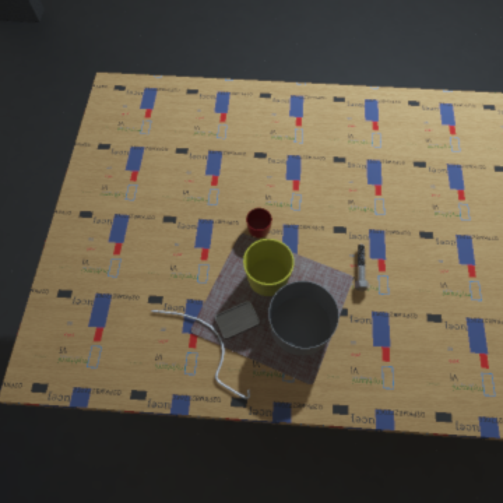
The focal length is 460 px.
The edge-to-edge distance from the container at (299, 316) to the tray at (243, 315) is 22 mm.
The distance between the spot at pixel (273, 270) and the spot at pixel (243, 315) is 112 mm.
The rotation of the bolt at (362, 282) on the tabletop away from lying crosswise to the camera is 85 degrees.
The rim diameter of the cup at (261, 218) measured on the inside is 52 mm.
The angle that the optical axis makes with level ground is 65 degrees.
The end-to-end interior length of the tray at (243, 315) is 73 mm.
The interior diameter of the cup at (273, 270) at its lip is 92 mm.
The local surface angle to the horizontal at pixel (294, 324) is 0 degrees.
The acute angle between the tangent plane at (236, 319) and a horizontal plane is 0 degrees.
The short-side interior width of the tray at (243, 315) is 49 mm.
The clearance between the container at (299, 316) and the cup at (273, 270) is 8 mm.
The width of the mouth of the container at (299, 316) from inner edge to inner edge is 126 mm.
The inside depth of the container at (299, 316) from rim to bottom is 75 mm.
